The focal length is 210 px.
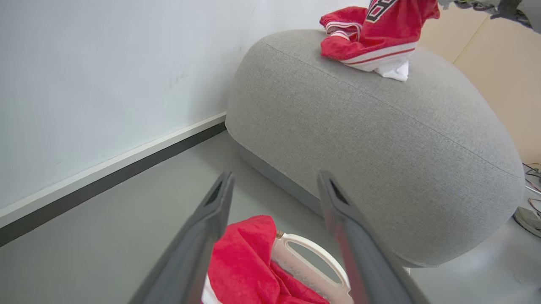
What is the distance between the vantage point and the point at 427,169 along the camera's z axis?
0.31 meters

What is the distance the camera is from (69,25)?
25.1cm

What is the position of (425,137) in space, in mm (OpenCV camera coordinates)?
(233, -36, 305)

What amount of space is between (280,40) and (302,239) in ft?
1.20

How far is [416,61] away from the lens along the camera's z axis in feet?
1.42

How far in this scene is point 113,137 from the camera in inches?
15.43

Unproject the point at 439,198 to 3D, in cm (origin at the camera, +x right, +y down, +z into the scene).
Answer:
(25.8, 5.8, 30.9)

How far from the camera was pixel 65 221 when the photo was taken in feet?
1.21

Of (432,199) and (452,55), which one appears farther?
(452,55)

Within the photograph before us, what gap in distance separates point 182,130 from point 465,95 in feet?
2.03

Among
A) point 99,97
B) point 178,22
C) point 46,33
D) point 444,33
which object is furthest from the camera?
point 444,33

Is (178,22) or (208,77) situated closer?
(178,22)

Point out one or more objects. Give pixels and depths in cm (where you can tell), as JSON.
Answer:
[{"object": "dark skirting", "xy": [107, 180], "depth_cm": 42.3}, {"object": "red cloth", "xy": [245, 261], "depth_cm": 26.8}, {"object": "seat", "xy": [380, 148], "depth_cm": 32.9}, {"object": "basket handle", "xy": [312, 253]}]

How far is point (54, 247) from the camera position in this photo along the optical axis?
334mm

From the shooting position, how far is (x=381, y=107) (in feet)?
1.07

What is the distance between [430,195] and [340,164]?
145 mm

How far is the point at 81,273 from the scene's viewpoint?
0.32 meters

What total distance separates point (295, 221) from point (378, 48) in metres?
0.40
